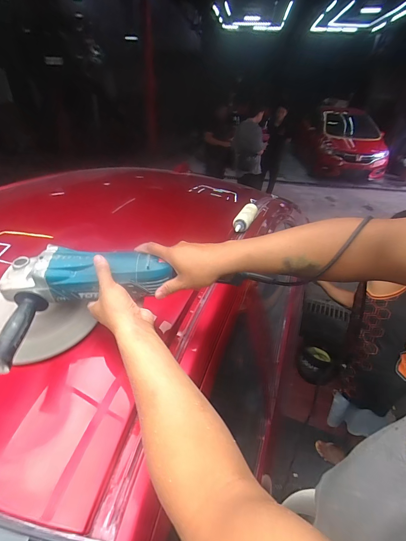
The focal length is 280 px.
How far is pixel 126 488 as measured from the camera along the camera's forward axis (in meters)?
0.384

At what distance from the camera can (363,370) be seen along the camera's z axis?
50.25 inches

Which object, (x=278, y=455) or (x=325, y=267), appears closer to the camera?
(x=325, y=267)

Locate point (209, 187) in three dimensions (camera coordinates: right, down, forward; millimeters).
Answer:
(39, -503, 1675)

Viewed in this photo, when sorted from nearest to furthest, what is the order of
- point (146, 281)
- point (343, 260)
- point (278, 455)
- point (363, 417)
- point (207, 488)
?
point (207, 488) < point (343, 260) < point (146, 281) < point (363, 417) < point (278, 455)

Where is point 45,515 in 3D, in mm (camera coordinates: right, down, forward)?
(-201, 313, 352)

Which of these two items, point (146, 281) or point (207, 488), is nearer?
point (207, 488)

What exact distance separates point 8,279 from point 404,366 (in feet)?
4.996

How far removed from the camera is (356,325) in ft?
4.576

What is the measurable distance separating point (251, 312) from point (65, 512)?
126.8 centimetres

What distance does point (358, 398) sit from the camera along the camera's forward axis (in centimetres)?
132.4

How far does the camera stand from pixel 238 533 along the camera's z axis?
212 mm

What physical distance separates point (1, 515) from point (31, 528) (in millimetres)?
45

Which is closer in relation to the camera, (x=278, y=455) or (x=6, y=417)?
(x=6, y=417)

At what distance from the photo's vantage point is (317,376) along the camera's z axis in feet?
6.997

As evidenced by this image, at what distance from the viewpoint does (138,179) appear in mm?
1602

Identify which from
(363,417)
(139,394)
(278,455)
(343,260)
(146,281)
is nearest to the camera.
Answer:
(139,394)

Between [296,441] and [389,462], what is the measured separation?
1.830 m

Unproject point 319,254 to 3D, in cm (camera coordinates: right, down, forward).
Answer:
(17.0, -2.3, 40.3)

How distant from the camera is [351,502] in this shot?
344mm

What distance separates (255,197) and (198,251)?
1283mm

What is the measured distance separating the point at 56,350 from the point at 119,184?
1338 mm

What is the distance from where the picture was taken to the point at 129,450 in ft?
1.359
